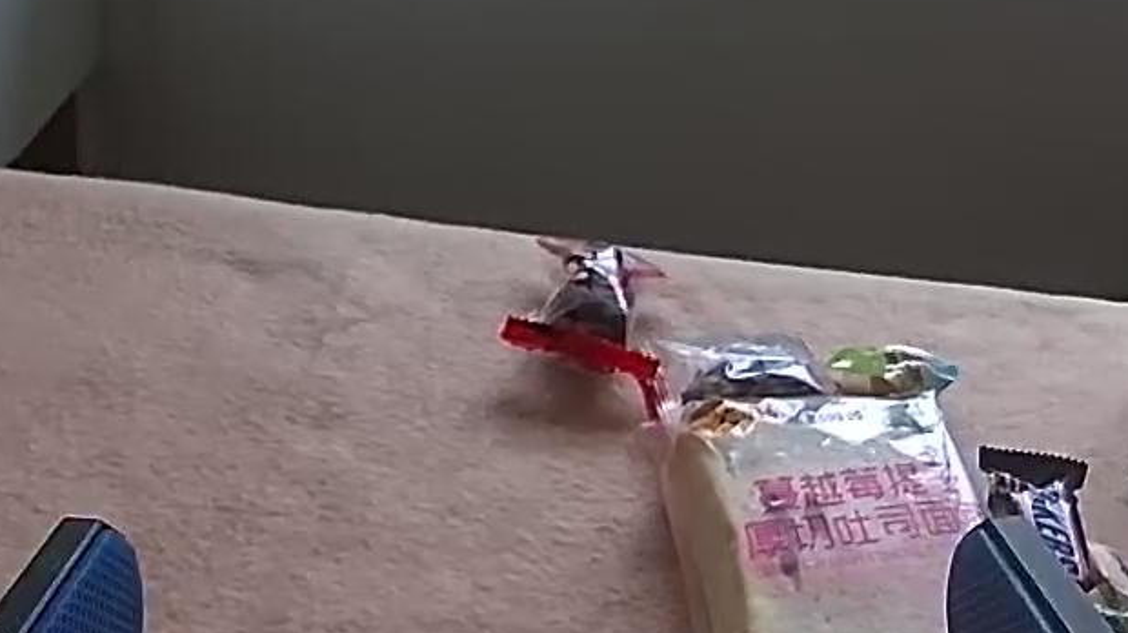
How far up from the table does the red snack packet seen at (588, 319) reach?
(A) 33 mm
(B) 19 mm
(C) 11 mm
(A)
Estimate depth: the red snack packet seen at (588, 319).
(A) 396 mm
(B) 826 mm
(A)
